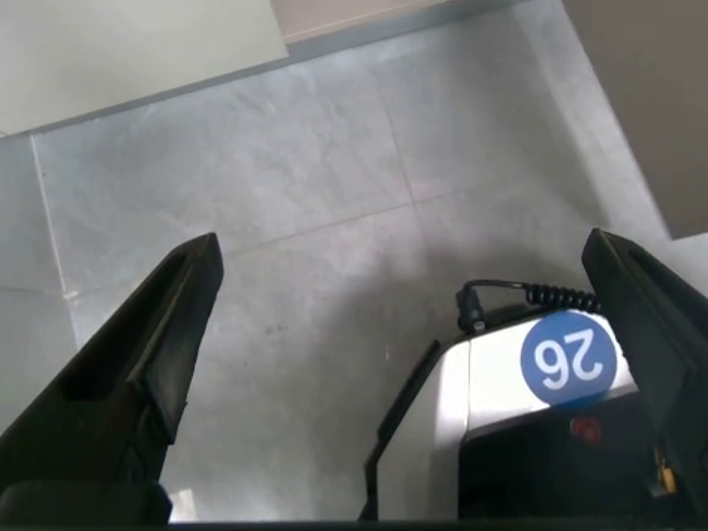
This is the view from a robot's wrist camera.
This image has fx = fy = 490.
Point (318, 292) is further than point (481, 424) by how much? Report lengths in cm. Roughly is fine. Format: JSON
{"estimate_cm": 19}
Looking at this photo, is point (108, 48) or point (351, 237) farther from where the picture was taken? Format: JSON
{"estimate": "point (351, 237)"}
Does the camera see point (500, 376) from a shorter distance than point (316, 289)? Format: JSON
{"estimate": true}
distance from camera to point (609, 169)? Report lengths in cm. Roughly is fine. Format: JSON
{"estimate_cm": 67}
